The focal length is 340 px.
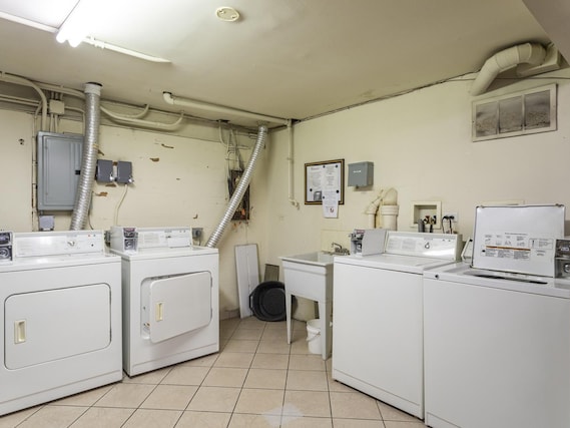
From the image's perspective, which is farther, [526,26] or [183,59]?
[183,59]

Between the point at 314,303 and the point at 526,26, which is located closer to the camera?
the point at 526,26

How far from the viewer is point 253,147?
13.1 ft

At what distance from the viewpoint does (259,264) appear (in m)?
4.37

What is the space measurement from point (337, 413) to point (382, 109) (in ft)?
8.03

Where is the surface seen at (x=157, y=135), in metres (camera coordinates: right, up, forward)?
(-1.30, 0.80, 3.53)

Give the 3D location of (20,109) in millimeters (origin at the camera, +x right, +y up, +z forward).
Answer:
(-2125, 837, 2783)

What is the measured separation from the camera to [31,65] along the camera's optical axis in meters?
2.45

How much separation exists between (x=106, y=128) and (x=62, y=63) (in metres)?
0.84

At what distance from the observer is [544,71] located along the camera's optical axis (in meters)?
2.16

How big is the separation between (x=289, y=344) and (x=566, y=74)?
2904 millimetres

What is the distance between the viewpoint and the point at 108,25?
1.93 m

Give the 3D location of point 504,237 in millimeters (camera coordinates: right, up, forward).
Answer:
(1316, -138, 2049)

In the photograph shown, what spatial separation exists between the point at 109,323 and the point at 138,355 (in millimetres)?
347

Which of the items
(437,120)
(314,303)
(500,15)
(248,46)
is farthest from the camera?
(314,303)

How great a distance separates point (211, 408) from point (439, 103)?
2.73 m

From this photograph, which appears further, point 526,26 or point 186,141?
point 186,141

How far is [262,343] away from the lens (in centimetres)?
327

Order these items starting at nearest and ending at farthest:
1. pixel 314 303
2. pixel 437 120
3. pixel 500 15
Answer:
1. pixel 500 15
2. pixel 437 120
3. pixel 314 303

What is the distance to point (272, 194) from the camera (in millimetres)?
4306

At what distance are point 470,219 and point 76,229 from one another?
3088 mm

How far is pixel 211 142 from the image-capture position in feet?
12.9

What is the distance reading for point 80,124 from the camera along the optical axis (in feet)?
10.1
